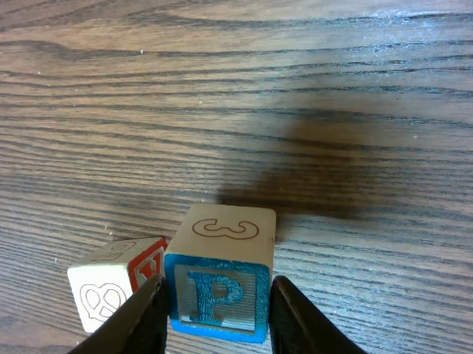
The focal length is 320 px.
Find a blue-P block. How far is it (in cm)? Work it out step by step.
Pixel: (219, 286)
Edges: (169, 293), (268, 304)
Size in the image = sqrt((268 - 169)**2 + (304 - 293)**2) = 100 px
True size ~ 2.9 cm
Distance = focal length * true size / size in the image = 320 * 2.9 / 100 = 9.3 cm
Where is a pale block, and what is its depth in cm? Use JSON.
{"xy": [109, 273], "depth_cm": 12.1}
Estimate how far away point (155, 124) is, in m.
0.14
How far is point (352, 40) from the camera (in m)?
0.10
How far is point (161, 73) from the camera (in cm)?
13.1
